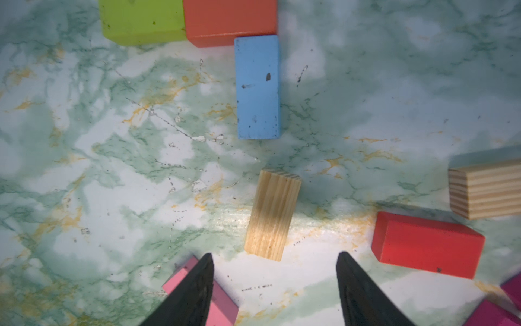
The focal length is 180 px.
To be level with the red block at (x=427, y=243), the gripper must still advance 2.3 cm.
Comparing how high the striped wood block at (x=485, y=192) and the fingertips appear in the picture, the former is higher.
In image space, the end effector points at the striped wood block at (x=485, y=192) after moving up.
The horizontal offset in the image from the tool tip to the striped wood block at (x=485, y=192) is 13.4 cm right.
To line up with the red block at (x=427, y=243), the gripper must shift right.
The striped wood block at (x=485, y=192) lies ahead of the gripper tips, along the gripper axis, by 3.2 cm.
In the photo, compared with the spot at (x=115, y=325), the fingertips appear higher.
